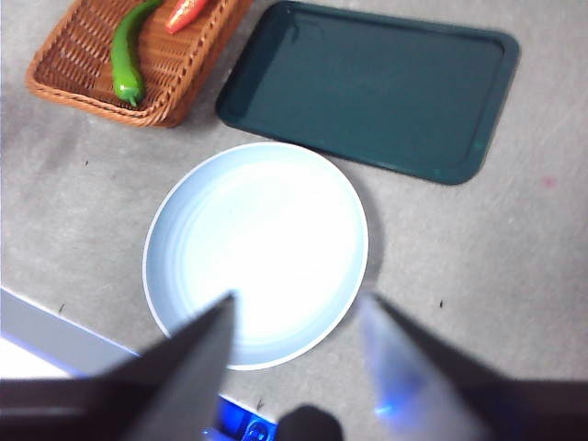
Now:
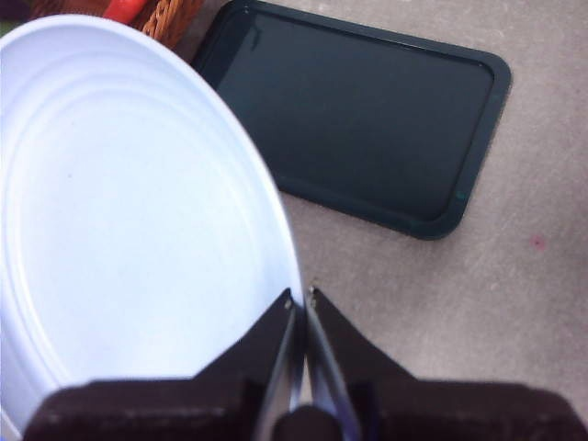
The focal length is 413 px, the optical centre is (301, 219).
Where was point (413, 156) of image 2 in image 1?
[436, 118]
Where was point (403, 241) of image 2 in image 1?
[429, 187]
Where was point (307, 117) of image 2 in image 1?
[342, 91]
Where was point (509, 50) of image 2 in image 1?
[517, 29]
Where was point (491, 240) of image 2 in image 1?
[507, 182]
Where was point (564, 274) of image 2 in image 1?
[574, 207]
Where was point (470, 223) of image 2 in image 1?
[488, 170]
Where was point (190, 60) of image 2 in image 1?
[241, 54]
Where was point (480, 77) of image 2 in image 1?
[493, 51]
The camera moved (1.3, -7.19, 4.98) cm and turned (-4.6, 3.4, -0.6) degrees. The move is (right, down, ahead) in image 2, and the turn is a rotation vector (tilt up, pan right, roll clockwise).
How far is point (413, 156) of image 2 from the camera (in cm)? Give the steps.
Match in image 1: (436, 118)
Lens distortion: small
Without the rotation = (436, 118) rotated by (4.6, -3.4, 0.6) degrees = (413, 86)
Parallax in y = 86 − 156 = -70 px
Pixels from centre = 86 − 219 = -133 px
Depth = (focal length × move down − pixels from centre × move ahead) ÷ parallax = (413 × (-7.19) − (-133) × 4.98) ÷ (-70) = (-2969.47 − (-662.34)) ÷ (-70) = -2307.13 ÷ (-70) = 33.0 cm
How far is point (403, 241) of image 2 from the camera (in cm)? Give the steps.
Match in image 1: (429, 187)
Lens distortion: small
Without the rotation = (429, 187) rotated by (4.6, -3.4, 0.6) degrees = (404, 155)
Parallax in y = 155 − 241 = -86 px
Pixels from centre = 155 − 219 = -64 px
Depth = (focal length × move down − pixels from centre × move ahead) ÷ parallax = (413 × (-7.19) − (-64) × 4.98) ÷ (-86) = (-2969.47 − (-318.72)) ÷ (-86) = -2650.75 ÷ (-86) = 30.8 cm
